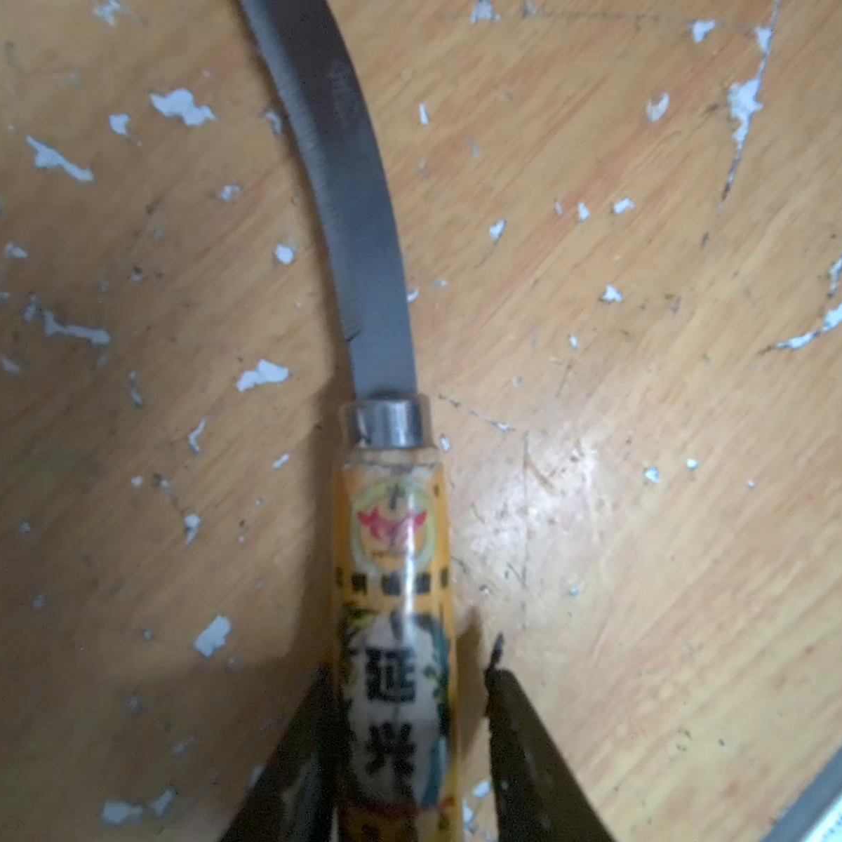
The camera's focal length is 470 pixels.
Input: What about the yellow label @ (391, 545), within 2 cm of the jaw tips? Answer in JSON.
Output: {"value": false}
